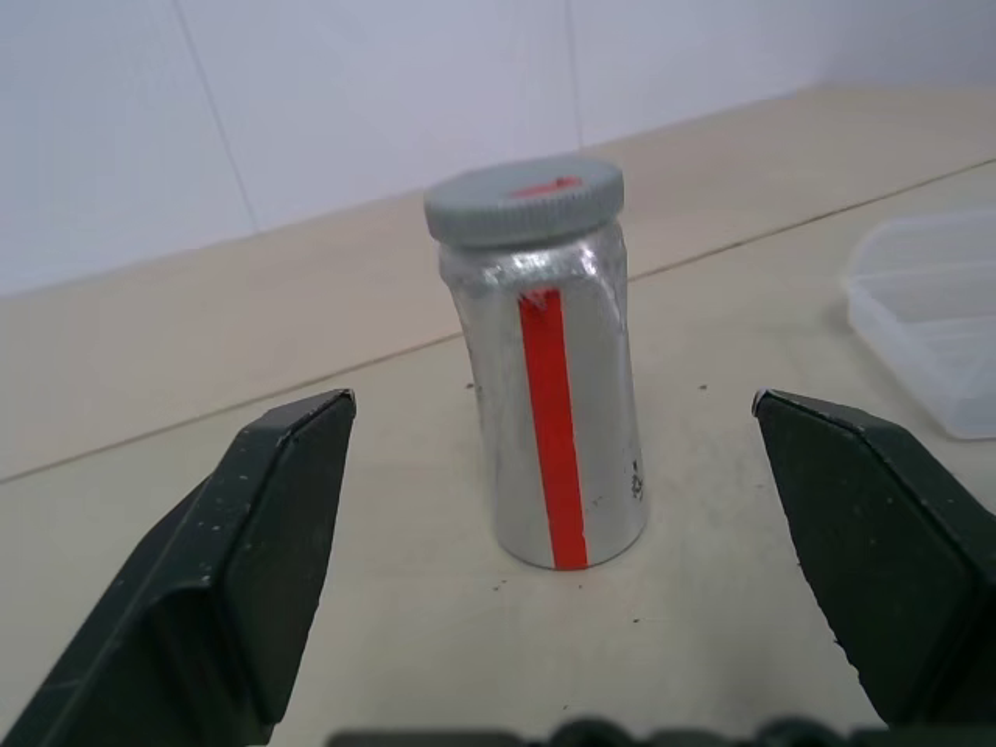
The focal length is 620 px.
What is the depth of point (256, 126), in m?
0.62
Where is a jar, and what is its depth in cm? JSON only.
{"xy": [550, 413], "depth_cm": 16.5}
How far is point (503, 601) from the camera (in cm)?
17.7
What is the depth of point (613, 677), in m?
0.15
